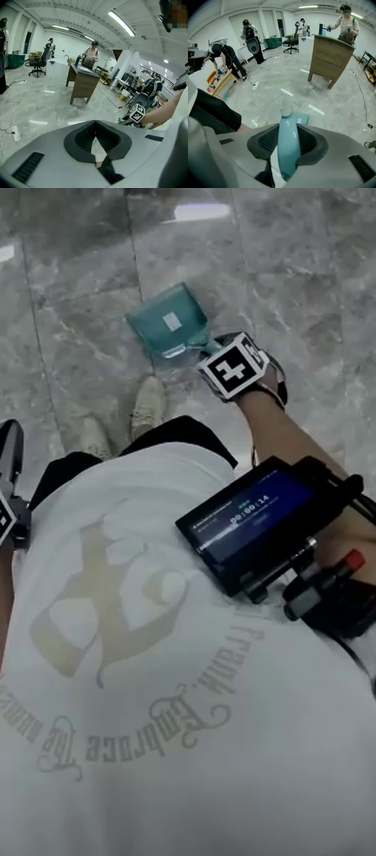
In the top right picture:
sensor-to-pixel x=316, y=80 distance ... 0.95m
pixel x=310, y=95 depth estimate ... 0.81m
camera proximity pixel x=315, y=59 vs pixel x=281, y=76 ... Pixel x=315, y=59
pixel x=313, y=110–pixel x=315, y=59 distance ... 0.72m
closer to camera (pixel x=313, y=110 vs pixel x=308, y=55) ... Pixel x=313, y=110
